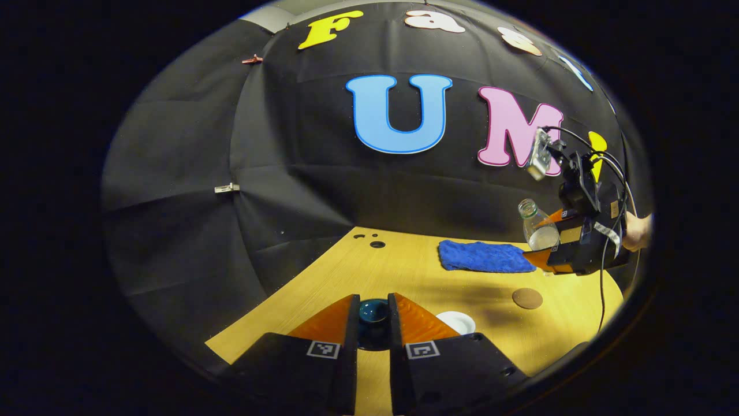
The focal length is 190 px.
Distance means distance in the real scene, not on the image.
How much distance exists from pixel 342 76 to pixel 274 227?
0.738m

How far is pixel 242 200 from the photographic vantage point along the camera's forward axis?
1.956 feet

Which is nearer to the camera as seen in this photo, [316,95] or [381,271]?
[381,271]

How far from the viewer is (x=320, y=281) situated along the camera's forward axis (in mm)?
435

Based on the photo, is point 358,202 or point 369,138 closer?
point 369,138

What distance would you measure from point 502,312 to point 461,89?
0.726 meters

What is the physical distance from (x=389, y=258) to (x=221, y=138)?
0.791 meters

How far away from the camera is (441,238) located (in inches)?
26.65

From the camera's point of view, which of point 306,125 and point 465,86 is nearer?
point 465,86

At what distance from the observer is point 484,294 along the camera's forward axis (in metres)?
0.358

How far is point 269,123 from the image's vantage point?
60.8 cm

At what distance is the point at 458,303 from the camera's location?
0.343 meters

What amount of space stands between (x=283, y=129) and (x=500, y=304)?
98.3cm

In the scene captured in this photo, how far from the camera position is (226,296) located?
0.524 metres

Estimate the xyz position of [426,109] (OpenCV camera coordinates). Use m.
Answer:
(0.182, -0.373, 0.487)

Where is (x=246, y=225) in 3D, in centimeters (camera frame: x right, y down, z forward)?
(-49.3, 6.0, 61.7)

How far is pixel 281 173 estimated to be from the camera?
694 millimetres

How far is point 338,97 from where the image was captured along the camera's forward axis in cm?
54.2

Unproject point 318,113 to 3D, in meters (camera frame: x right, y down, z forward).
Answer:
(-0.194, -0.422, 0.586)

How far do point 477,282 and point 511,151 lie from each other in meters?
0.480

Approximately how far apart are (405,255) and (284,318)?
1.381ft
